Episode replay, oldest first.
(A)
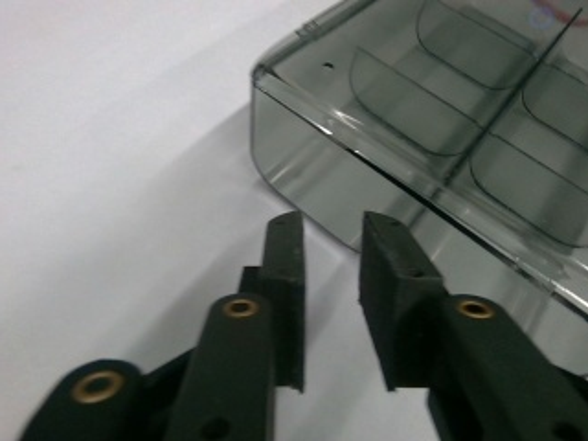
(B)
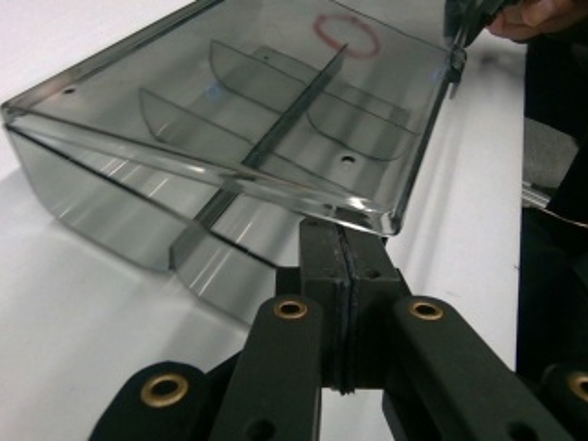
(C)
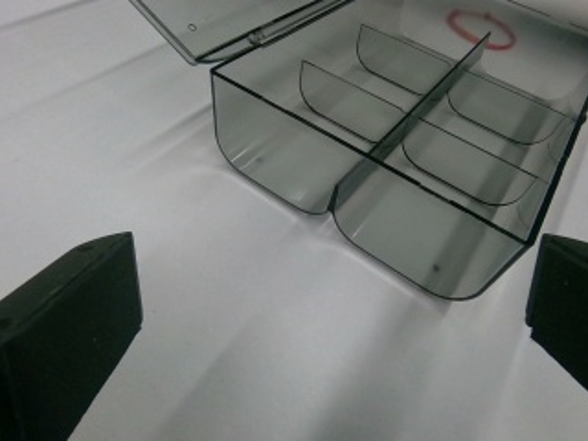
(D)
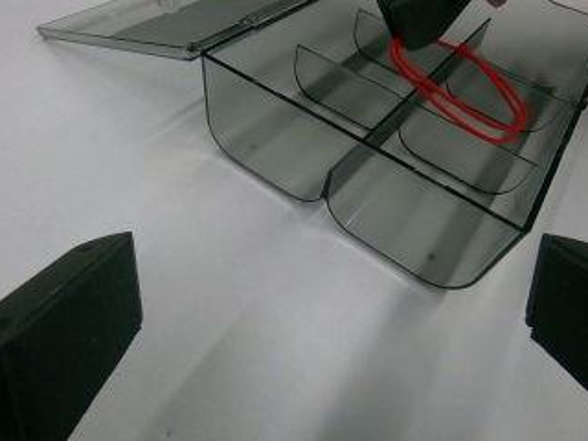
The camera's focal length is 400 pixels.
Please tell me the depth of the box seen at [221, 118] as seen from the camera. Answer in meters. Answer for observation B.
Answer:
0.208
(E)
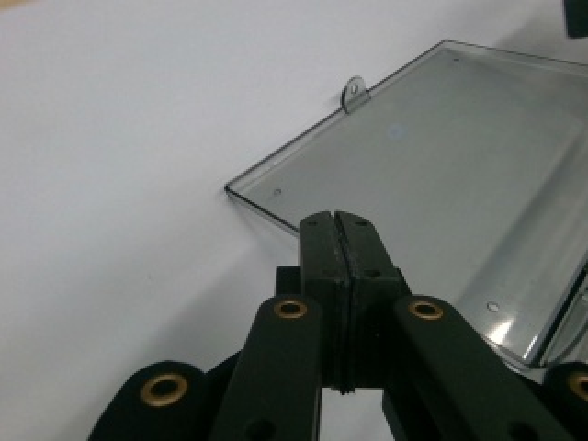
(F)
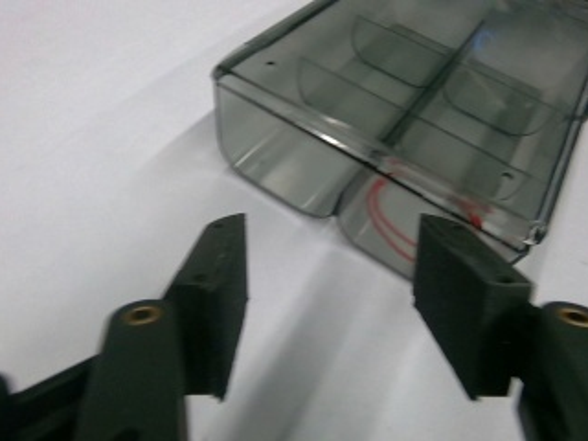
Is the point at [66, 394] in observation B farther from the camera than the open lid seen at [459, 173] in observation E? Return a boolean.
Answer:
false
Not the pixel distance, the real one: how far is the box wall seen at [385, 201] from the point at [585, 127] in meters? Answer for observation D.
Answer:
0.174
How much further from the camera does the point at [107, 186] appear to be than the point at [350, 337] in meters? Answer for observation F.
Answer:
0.025
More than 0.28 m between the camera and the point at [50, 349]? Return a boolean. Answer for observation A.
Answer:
false
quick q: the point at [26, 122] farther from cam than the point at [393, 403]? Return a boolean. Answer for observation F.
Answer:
true
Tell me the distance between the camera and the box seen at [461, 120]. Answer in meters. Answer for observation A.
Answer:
0.185
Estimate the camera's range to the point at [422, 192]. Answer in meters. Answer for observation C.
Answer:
0.120
